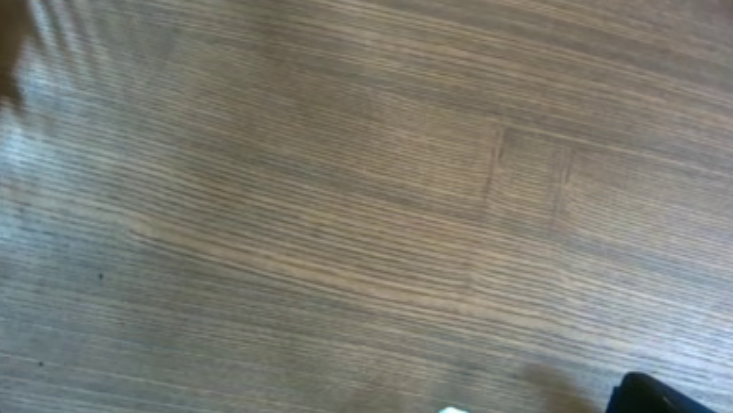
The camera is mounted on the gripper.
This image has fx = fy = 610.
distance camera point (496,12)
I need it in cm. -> Around 31 cm.
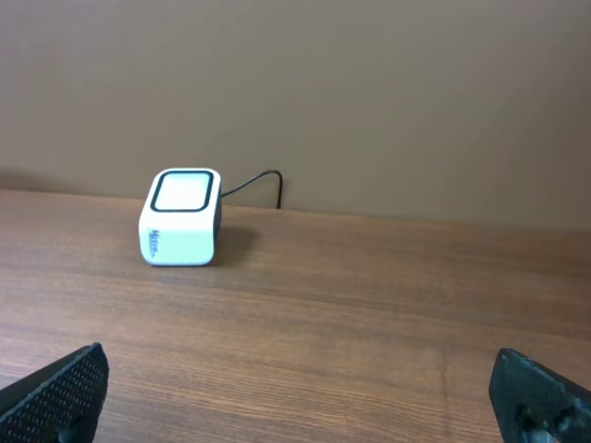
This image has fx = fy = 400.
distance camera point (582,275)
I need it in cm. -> Around 48 cm.
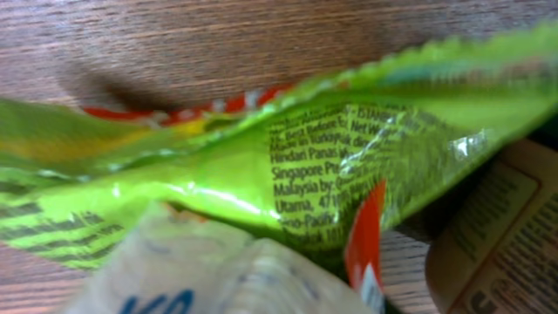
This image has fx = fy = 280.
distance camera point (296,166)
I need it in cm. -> Around 6 cm.
